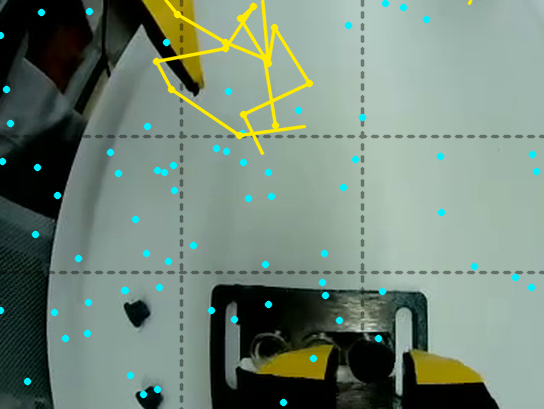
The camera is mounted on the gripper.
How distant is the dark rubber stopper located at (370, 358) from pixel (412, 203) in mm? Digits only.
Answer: 121
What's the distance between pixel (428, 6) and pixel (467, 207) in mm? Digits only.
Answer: 244
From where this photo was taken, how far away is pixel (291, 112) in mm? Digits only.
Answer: 237
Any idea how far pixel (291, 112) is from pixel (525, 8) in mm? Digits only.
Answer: 376
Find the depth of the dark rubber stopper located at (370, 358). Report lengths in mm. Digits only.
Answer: 113
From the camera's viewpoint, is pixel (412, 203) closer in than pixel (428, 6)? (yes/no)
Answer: Yes.
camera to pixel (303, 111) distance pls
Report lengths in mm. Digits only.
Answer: 235
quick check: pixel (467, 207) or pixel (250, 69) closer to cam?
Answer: pixel (467, 207)
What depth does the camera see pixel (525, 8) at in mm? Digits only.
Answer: 252
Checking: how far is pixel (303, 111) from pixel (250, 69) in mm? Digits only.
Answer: 71
